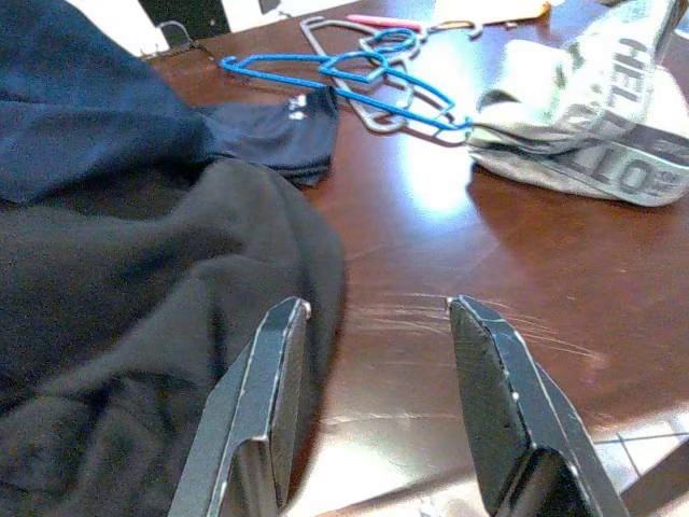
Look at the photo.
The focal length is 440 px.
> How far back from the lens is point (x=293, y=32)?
622 mm
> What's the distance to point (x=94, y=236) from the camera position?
190 mm
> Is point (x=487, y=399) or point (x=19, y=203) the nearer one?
Point (x=487, y=399)
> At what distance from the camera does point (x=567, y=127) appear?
273 mm
